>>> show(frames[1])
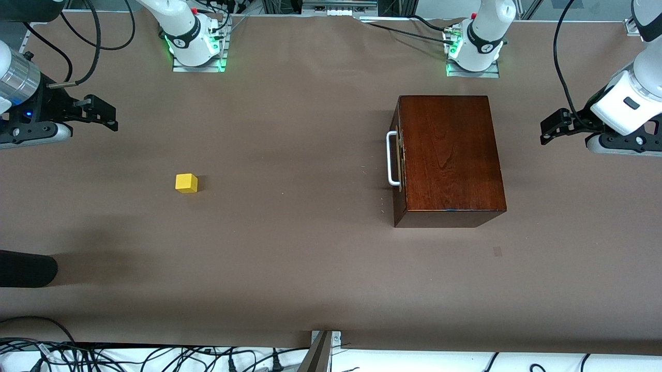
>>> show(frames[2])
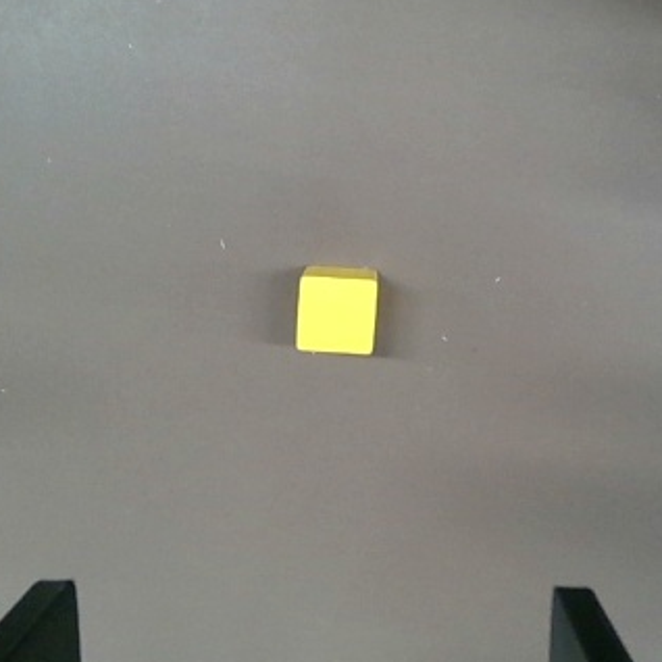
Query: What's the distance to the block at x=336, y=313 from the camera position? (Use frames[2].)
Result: approximately 0.513 meters
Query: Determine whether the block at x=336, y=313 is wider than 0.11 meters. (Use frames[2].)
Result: no
